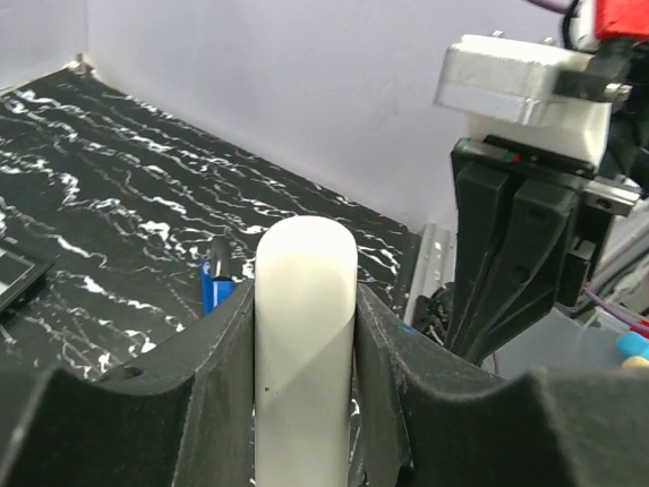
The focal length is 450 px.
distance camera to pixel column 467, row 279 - 23.0 cm
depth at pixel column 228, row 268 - 53.9 cm
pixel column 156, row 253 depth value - 58.5 cm
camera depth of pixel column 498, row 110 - 16.0 cm
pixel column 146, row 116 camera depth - 78.0 cm
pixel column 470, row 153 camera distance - 21.0 cm
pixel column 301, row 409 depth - 12.4 cm
